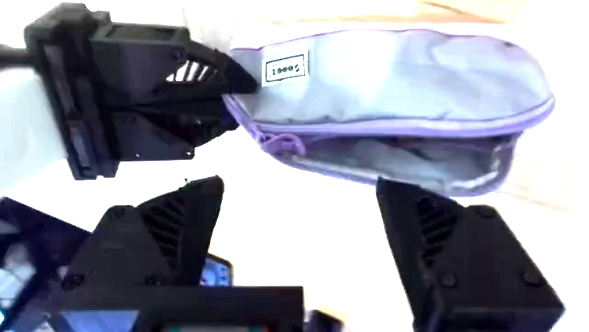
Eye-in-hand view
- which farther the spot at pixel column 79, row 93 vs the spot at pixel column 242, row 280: spot at pixel column 242, row 280
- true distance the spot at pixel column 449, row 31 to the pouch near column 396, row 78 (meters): 0.056
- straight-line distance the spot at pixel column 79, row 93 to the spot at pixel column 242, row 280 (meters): 0.380
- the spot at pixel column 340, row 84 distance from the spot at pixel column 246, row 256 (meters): 0.327
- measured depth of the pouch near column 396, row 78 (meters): 0.201
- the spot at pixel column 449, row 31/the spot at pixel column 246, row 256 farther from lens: spot at pixel column 246, row 256
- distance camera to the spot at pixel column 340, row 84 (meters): 0.220
